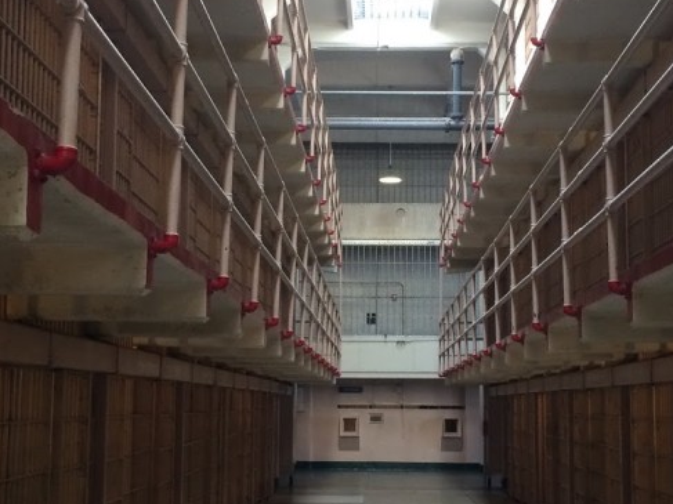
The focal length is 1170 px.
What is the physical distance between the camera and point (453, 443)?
2520 cm

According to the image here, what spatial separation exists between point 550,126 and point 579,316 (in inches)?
160

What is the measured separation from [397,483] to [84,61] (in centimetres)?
1670

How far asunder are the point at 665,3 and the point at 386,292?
18.6 m

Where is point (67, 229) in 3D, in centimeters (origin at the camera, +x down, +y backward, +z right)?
(-7, -403, -92)

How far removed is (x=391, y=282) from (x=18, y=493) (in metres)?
17.8

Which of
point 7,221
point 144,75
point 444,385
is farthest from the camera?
point 444,385

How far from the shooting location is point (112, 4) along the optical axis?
698 centimetres

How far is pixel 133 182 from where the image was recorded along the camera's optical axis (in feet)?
21.1

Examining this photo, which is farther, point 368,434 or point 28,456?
point 368,434

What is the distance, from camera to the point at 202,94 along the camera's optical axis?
5383 mm

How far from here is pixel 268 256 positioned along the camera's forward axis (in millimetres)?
8382

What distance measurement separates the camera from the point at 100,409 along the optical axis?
306 inches

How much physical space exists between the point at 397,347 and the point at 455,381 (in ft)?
14.7

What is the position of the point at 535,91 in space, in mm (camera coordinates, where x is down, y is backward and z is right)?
(-1321, -9663, 1642)

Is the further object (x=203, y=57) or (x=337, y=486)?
(x=337, y=486)

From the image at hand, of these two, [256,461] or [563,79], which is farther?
[256,461]

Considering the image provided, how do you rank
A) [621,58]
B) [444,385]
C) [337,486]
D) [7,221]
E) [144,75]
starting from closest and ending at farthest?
[7,221], [621,58], [144,75], [337,486], [444,385]

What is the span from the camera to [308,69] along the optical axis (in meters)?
14.0

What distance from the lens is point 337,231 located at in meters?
21.3

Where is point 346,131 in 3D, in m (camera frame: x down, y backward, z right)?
(-2.37, -23.23, 0.20)

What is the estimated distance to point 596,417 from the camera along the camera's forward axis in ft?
39.0

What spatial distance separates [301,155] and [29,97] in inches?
335
